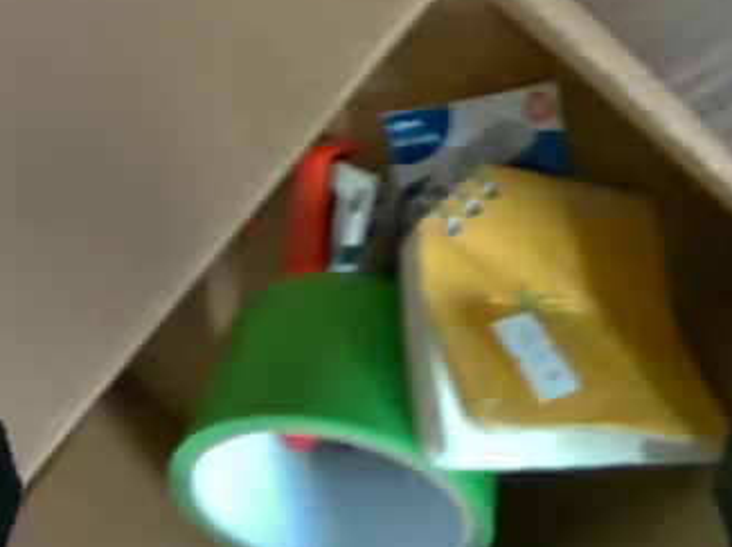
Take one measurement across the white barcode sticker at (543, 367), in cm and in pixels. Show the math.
True size ≈ 2.1 cm
Edges: (510, 318), (562, 394)
Size in pixels = √((562 − 510)² + (394 − 318)²) = 92 px
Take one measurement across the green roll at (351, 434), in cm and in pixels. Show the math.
True size ≈ 7.8 cm
Edges: (219, 373), (492, 500)
Size in pixels = √((492 − 219)² + (500 − 373)²) = 301 px
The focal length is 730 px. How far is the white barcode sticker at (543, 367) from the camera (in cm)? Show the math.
Depth = focal length × true size ÷ size in pixels = 730 × 2.1 ÷ 92 = 16.7 cm
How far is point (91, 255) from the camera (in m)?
0.148
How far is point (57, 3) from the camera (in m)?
0.144
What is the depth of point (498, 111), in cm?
21.9
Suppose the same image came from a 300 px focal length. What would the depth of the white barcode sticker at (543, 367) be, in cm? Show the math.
Depth = focal length × true size ÷ size in pixels = 300 × 2.1 ÷ 92 = 6.8 cm
